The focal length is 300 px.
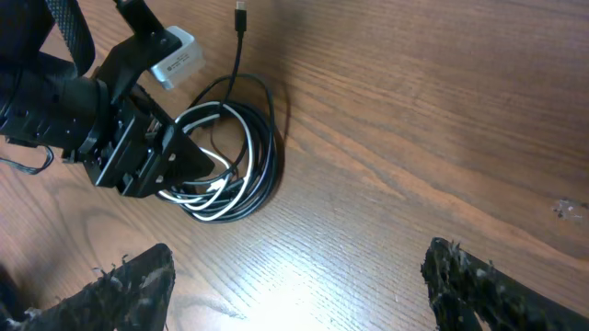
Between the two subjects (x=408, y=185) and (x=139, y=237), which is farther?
(x=139, y=237)

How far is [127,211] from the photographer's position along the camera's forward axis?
394 millimetres

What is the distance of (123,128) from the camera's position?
8.41 inches

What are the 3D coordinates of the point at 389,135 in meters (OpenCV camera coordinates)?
(0.092, -0.027, 0.281)

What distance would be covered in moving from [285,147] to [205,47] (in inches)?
7.32

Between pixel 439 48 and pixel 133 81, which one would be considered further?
pixel 439 48

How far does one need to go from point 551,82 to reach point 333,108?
0.594 ft

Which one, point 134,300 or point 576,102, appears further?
point 576,102

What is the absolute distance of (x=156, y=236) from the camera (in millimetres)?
367

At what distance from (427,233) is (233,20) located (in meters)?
0.334

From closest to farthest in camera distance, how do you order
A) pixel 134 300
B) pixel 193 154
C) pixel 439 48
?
pixel 134 300, pixel 193 154, pixel 439 48

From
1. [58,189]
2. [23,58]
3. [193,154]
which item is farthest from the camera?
[58,189]

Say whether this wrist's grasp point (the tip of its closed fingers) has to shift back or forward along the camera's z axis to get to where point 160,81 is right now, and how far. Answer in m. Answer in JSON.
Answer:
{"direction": "forward", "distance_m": 0.132}

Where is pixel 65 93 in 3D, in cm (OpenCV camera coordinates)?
(-14.9, -4.7, 19.6)

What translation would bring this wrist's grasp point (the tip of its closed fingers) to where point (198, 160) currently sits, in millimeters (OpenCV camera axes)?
(-83, -38, 172)

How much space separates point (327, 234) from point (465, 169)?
0.442ft

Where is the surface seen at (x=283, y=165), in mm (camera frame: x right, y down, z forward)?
(-8, 2, 318)

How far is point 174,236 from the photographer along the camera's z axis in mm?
357

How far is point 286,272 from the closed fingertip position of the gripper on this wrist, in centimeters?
21.5

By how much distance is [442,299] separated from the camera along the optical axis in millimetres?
87

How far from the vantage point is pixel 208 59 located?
1.264 feet

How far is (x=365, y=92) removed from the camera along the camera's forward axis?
29.8 cm

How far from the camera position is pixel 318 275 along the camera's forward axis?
0.284 meters

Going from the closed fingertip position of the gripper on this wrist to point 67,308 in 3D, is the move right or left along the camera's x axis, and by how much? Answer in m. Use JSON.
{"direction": "left", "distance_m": 0.046}

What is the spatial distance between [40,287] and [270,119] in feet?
1.401

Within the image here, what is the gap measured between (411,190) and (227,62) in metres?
0.262

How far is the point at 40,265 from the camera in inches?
17.46
